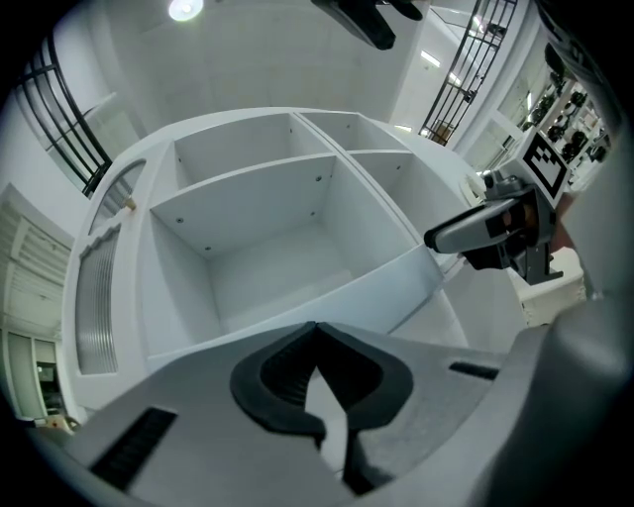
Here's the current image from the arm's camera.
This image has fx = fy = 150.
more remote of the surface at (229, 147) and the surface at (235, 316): The surface at (229, 147)
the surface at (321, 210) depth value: 44.4 centimetres
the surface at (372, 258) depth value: 31.2 centimetres
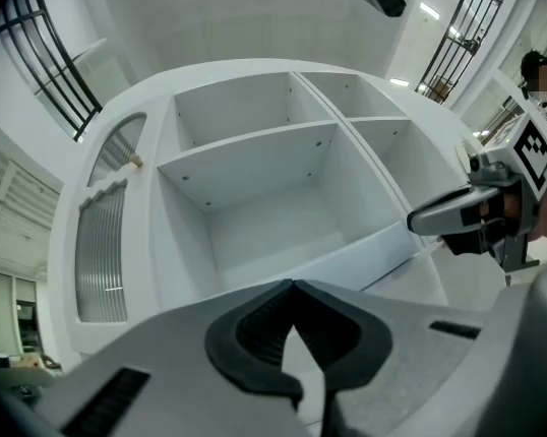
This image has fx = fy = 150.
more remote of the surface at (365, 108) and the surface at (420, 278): The surface at (365, 108)
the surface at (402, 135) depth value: 35.5 centimetres
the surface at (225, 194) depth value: 41.1 centimetres
